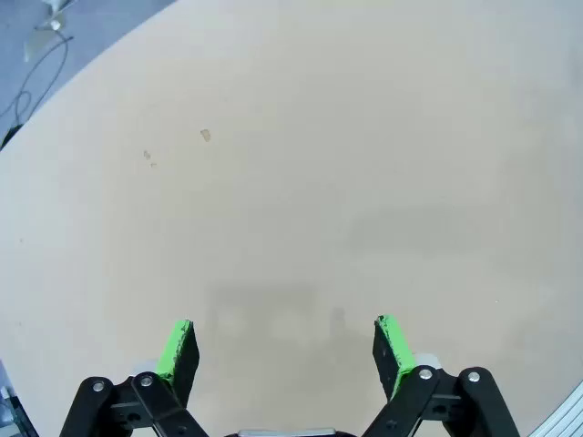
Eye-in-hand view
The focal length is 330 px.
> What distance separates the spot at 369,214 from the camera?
0.238 metres
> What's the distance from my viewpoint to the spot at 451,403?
0.085 metres
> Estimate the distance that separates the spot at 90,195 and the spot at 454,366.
0.344 metres
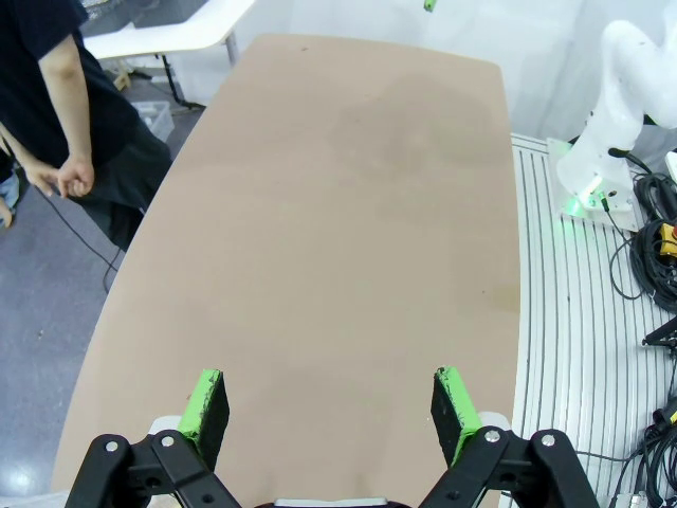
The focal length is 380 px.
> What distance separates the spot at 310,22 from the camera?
1.169 metres
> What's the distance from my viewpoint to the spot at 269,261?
0.508 metres
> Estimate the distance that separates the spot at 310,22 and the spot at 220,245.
1.048 metres
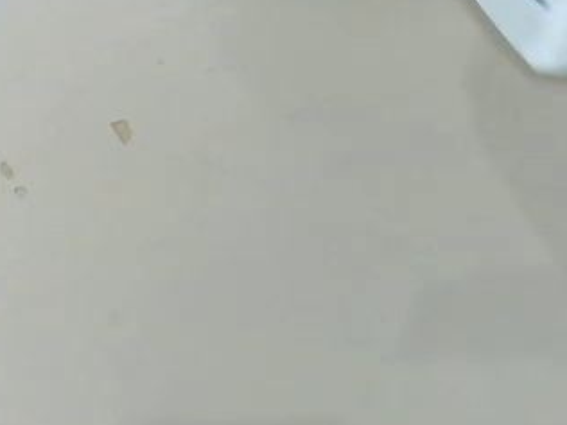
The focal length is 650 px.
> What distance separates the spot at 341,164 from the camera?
0.273 metres
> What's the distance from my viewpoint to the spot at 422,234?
0.259 metres
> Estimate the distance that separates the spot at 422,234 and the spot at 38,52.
0.206 metres
